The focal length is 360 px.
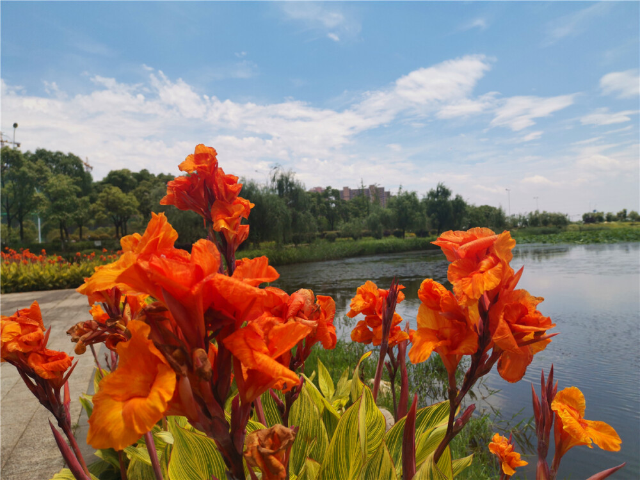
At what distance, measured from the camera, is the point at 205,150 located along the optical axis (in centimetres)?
122

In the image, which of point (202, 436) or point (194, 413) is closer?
point (194, 413)

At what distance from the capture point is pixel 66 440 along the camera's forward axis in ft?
8.23

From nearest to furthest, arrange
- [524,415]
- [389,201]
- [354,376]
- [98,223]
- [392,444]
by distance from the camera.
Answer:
[392,444] → [354,376] → [524,415] → [98,223] → [389,201]

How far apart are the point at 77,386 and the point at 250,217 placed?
15156mm

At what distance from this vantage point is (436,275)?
13086 mm

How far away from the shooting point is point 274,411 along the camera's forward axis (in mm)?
1433

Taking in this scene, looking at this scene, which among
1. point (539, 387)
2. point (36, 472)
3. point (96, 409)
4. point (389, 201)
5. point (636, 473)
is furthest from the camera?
point (389, 201)

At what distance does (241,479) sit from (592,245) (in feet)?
117

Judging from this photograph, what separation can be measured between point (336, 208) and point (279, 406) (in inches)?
1781

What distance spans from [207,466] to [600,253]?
25612mm

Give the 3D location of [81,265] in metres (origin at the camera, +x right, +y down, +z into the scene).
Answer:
(-6.90, 0.75, 10.32)

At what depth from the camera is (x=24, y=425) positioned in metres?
2.70

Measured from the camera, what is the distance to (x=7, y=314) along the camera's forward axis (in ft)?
20.7

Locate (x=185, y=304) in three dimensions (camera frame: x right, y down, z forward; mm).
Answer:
(-188, 90, 498)

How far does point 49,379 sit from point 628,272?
53.6ft

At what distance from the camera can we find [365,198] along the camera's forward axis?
49.5 metres

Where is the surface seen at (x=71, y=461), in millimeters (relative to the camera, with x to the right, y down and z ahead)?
(-623, 554, 893)

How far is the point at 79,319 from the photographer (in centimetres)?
578

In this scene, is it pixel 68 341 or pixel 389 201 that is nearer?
pixel 68 341

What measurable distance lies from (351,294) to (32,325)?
9505 millimetres

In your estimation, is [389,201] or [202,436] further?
[389,201]

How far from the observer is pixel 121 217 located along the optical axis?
2809 cm
